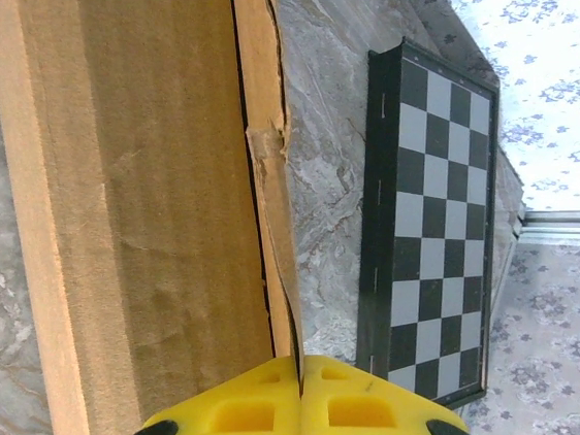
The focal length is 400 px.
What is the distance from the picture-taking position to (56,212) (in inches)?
3.29

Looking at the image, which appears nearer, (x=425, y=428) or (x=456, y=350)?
(x=425, y=428)

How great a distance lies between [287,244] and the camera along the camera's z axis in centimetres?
7.7

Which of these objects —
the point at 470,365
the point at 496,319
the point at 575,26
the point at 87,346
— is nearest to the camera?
the point at 87,346

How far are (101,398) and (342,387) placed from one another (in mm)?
57

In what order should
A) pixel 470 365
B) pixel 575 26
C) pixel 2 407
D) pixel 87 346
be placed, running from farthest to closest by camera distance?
pixel 470 365, pixel 575 26, pixel 2 407, pixel 87 346

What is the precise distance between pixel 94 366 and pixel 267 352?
4.1 cm

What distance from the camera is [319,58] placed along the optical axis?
13.81 inches

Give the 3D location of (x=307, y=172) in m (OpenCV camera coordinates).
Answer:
(0.015, -0.038, 0.343)

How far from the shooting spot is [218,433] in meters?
0.061

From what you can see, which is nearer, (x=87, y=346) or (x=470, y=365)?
(x=87, y=346)

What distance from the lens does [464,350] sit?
1.393 feet

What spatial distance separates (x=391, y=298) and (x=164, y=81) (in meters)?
0.301

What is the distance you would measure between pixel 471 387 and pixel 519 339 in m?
0.213

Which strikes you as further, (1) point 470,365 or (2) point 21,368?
(1) point 470,365

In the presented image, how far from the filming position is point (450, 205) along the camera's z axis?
405 millimetres

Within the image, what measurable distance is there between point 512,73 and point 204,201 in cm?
47.3

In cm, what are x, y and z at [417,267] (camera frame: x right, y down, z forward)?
(11.9, 4.7, 37.3)

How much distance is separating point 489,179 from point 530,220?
0.264 metres

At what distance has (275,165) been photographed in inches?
3.00

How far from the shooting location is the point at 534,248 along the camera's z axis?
0.650 metres

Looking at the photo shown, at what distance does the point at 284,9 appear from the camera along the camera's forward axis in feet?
1.073

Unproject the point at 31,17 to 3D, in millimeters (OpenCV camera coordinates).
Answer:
(-51, -40, 81)
